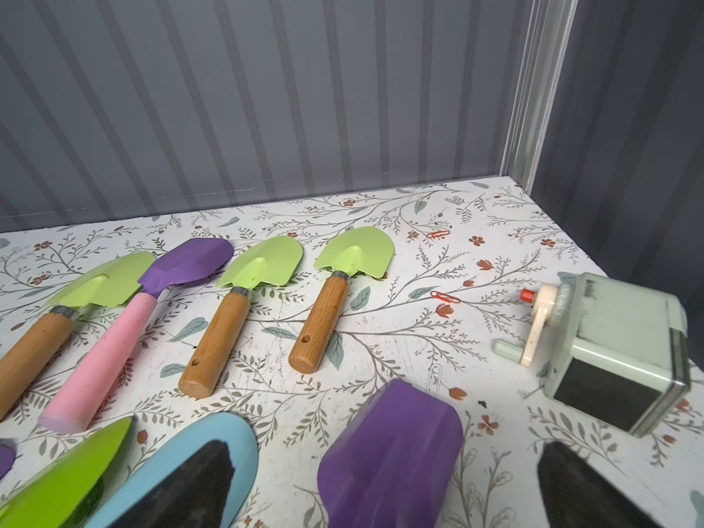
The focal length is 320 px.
> The purple shovel at pixel x=384, y=473 closer than 3 cm to the fingertips? (yes/no)
no
